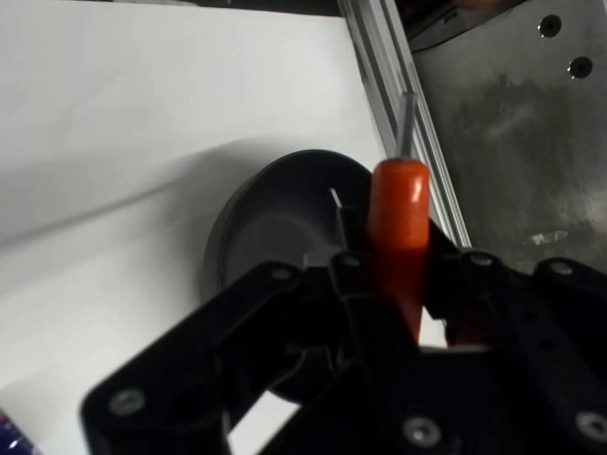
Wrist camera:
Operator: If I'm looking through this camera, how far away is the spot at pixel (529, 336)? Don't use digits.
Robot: Three inches
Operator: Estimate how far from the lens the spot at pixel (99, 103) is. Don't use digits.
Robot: Twelve inches
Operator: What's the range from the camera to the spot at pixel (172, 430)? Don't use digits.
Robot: Three inches
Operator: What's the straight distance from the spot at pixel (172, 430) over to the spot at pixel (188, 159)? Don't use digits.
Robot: Eleven inches
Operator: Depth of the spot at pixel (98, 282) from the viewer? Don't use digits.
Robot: Eleven inches
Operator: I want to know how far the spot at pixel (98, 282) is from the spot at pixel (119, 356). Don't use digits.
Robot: Two inches
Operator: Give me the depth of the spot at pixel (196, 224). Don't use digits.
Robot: Thirteen inches
